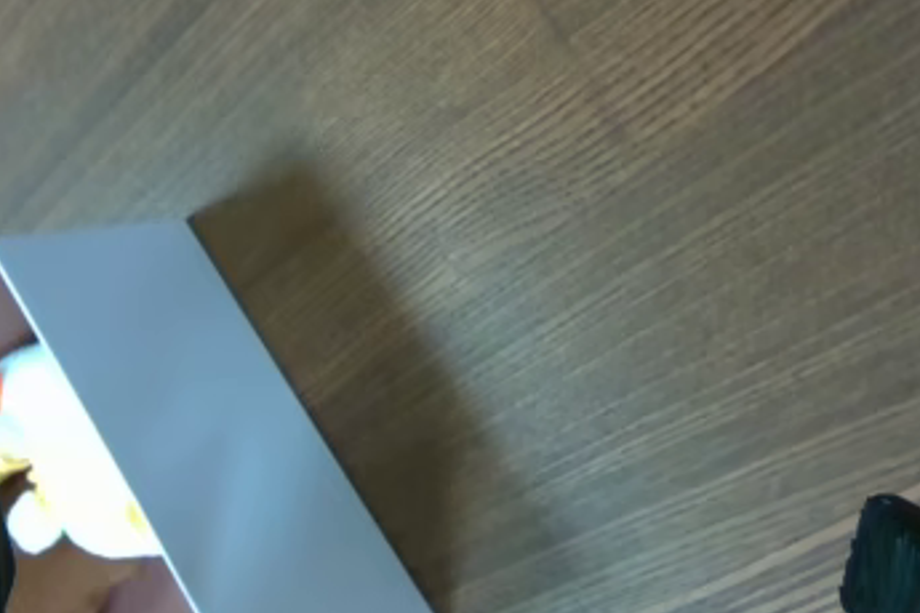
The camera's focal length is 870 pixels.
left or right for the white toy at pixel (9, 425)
left
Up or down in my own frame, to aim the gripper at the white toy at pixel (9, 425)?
down
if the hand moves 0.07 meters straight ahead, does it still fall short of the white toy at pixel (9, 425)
yes
